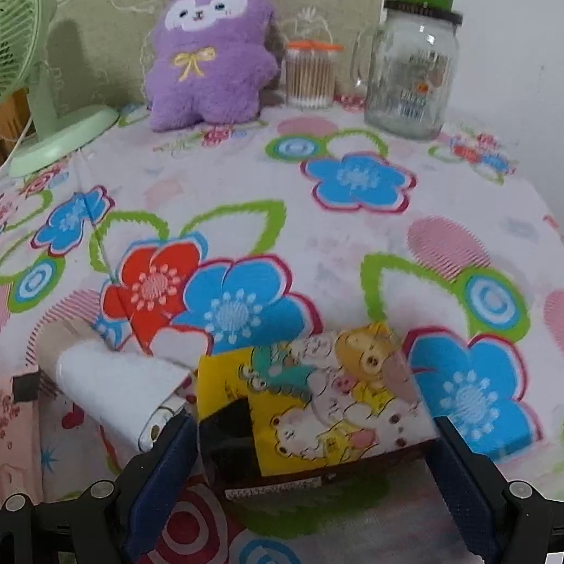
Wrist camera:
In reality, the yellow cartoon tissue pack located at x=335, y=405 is 47 millimeters wide.
